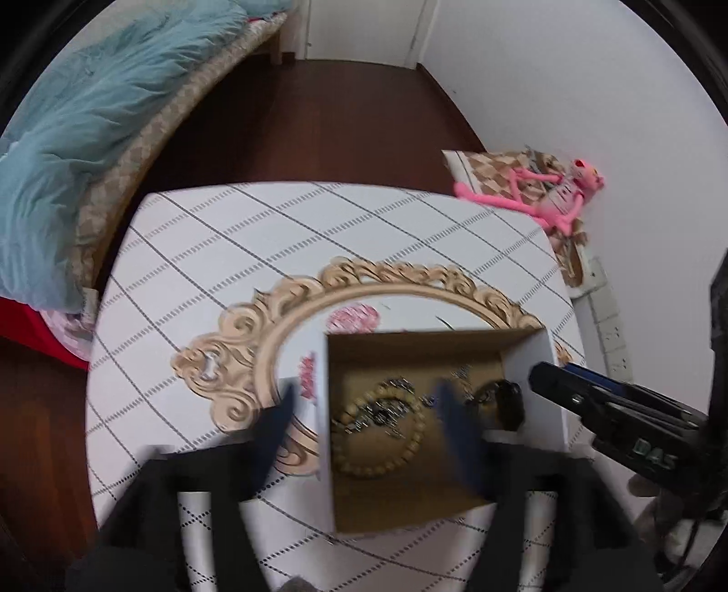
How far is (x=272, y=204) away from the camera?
0.916 ft

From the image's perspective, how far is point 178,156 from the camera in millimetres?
874

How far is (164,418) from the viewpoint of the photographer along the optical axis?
0.179 meters

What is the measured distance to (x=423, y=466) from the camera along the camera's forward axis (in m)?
0.201

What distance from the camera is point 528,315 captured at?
0.278 m

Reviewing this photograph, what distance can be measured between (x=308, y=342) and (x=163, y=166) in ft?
3.946

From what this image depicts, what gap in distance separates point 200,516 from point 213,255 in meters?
0.244

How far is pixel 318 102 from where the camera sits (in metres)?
1.159

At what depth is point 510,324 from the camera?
0.883 feet

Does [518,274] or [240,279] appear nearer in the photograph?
[240,279]

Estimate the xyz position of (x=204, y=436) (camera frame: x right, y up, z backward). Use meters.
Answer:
(-0.131, -0.104, -0.183)

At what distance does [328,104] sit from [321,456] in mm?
1542

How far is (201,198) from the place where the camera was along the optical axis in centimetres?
27.0

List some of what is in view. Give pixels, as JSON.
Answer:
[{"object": "light blue blanket", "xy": [91, 150]}, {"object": "darker metallic bracelet", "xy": [386, 410]}]

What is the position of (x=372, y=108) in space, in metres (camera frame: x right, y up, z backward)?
(0.039, 1.062, -1.203)

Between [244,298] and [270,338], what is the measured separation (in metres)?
0.046

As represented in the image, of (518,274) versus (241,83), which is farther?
(241,83)
